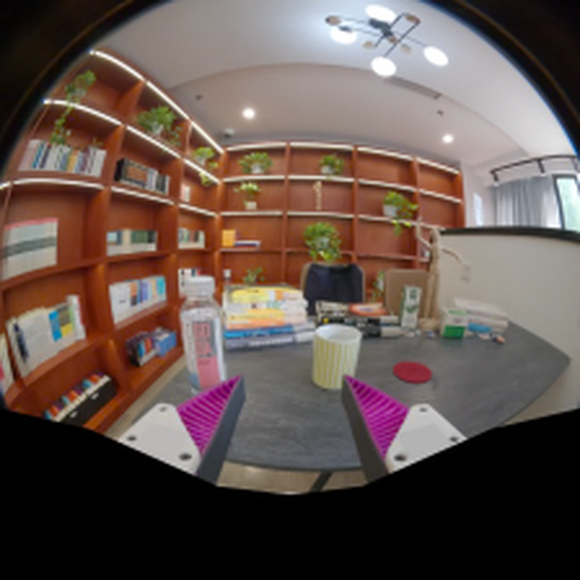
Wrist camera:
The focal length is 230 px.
The breadth of the white cup is about 6.8 centimeters.
The distance from the camera to the white cap located at x=195, y=286 is 25.3 centimeters.
